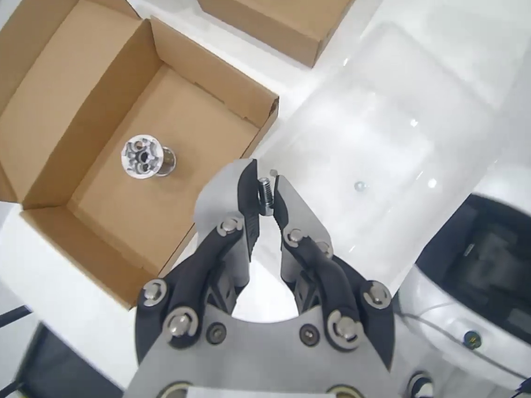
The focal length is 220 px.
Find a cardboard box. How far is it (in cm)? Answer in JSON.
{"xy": [76, 75], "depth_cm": 34.9}
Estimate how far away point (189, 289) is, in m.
0.070
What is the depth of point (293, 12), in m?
0.344
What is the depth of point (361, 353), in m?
0.055
